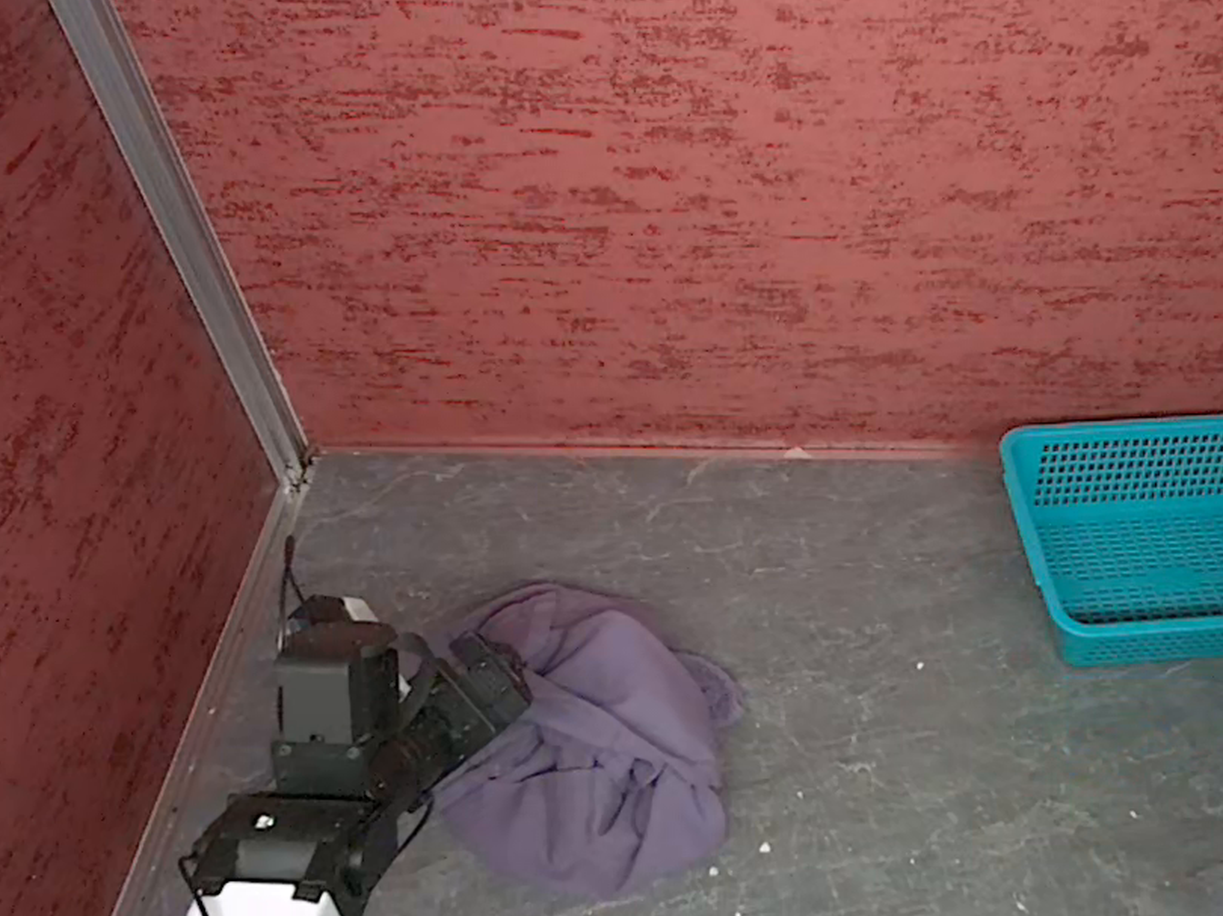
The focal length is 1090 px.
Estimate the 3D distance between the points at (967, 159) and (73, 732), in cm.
90.2
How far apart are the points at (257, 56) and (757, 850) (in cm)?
79.4
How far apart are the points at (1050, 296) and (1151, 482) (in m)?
0.233
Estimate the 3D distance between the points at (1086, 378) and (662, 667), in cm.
57.7
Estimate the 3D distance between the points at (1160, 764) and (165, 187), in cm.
104.0
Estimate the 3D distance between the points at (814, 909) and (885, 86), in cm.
69.6
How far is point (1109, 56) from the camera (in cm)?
91.1
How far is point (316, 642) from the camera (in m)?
0.618
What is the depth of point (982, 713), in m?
1.030
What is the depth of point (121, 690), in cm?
94.8
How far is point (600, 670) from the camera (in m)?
0.931
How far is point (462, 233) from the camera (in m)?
1.043
